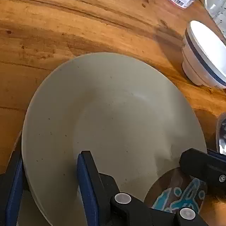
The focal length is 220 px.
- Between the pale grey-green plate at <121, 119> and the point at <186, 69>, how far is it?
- 19.3 cm
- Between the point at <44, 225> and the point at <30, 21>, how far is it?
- 20.6 cm
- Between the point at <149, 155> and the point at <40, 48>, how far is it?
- 14.5 cm
